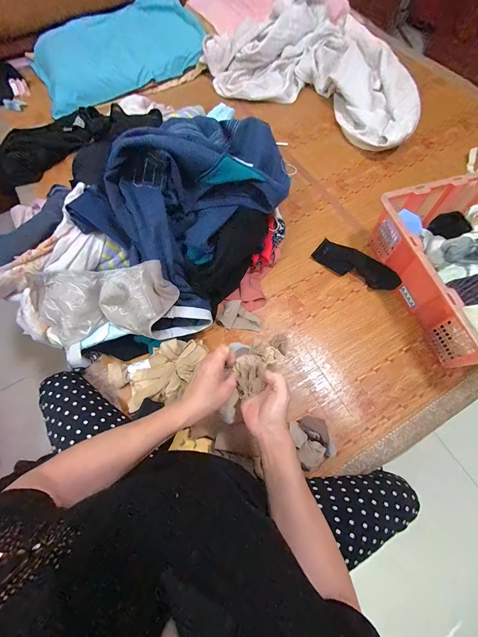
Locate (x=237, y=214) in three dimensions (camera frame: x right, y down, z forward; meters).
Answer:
(-0.003, -0.244, 0.624)

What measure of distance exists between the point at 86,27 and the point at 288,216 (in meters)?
1.172

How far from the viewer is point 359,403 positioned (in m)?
0.638

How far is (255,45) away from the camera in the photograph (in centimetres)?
101.8

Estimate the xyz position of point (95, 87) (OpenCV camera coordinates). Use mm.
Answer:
(-565, -912, 1050)

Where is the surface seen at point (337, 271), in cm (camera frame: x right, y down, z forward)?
(28.6, -13.7, 76.9)

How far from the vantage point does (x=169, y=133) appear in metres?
0.527

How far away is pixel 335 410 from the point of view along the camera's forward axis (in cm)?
63.3

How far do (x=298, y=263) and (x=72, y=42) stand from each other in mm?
1269

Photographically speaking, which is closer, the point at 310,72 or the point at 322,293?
the point at 322,293

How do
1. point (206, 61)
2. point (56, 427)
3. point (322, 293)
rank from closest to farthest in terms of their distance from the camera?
point (56, 427) < point (322, 293) < point (206, 61)

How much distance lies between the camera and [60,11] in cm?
117.8

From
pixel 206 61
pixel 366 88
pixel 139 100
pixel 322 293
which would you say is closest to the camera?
pixel 322 293

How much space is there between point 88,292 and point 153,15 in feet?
4.212

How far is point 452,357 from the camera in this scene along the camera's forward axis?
61.9cm

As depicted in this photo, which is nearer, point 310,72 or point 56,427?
point 56,427

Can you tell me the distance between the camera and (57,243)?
0.566m

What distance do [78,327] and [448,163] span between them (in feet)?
4.095

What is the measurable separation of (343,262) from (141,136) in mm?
580

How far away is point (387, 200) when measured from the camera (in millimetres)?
669

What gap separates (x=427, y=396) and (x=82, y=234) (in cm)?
87.3

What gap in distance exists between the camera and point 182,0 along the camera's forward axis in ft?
3.952

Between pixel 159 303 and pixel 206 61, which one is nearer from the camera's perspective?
pixel 159 303
